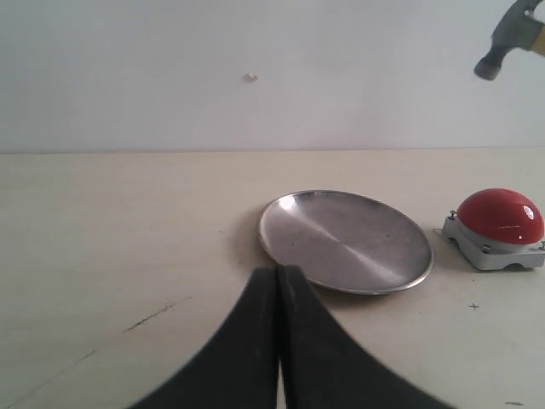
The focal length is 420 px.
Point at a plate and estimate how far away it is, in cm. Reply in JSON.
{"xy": [354, 244], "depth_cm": 49.2}
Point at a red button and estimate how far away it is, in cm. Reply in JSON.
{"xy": [500, 215], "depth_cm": 46.7}
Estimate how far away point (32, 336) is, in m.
0.35
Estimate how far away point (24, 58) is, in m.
0.58
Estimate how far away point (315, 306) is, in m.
0.09
